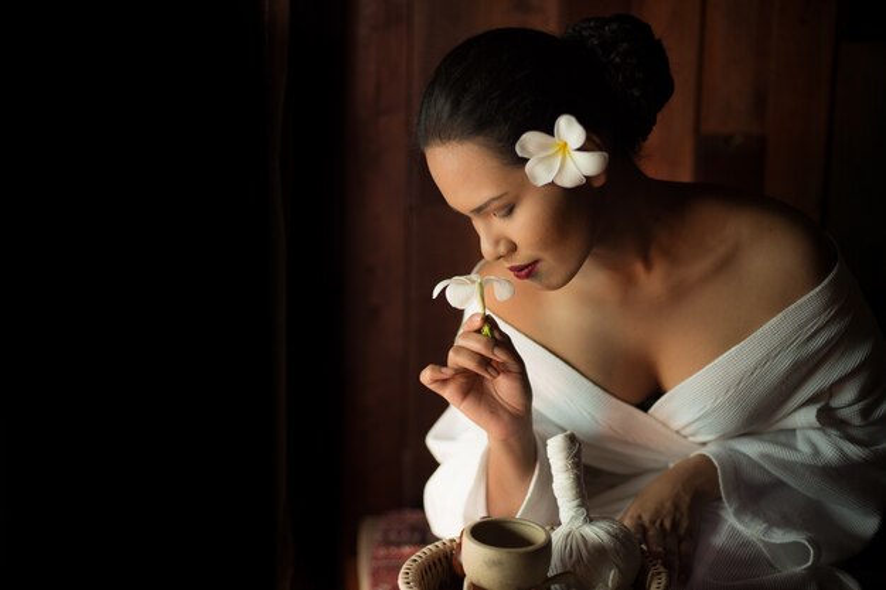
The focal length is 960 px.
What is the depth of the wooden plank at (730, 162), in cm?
187.8
